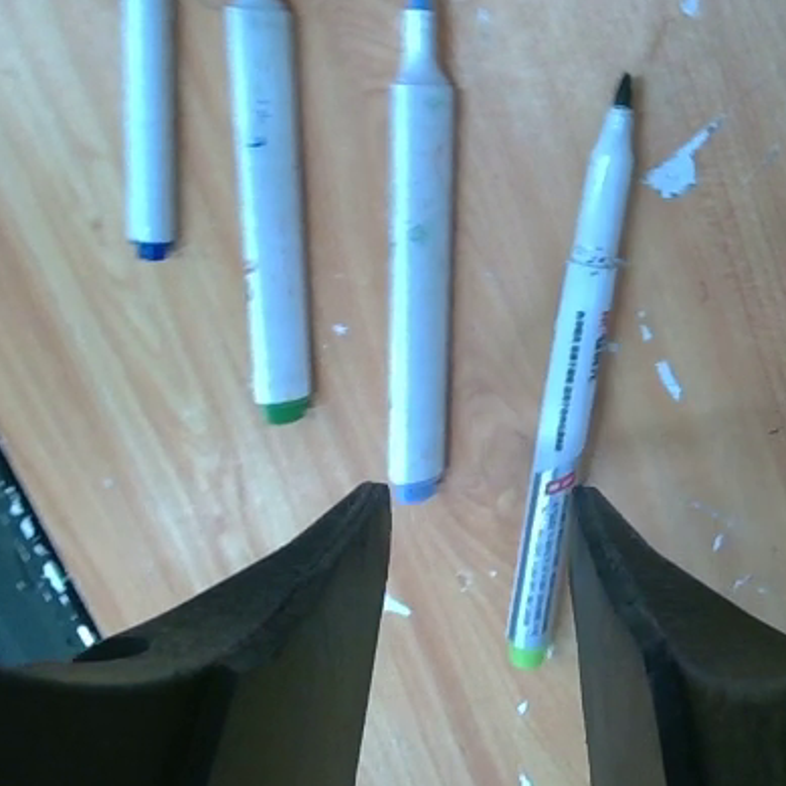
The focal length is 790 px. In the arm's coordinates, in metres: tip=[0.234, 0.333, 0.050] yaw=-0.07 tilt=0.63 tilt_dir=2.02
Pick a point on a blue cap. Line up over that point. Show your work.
Blue cap: pixel (411, 494)
Where the gripper would land: (528, 449)
Error right in the image ≈ -0.027 m
Error up in the image ≈ -0.013 m
Image right, in the arm's axes = (cos(yaw), sin(yaw)) = (cos(-0.07), sin(-0.07)) = (0.998, -0.070)
Image up, in the arm's axes = (-sin(yaw), cos(yaw)) = (0.070, 0.998)
Move = error right · image right + error up · image up = -0.027 · (0.998, -0.070) + (-0.013) · (0.070, 0.998) = (-0.028, -0.011) m
Goal = tip + move = (0.234, 0.333) + (-0.028, -0.011) = (0.206, 0.322) m
Distance to move = √((-0.028)² + (-0.011)²) = 0.030 m
Already lined up (within 0.02 m)? 0.030 ≥ 0.02, so no
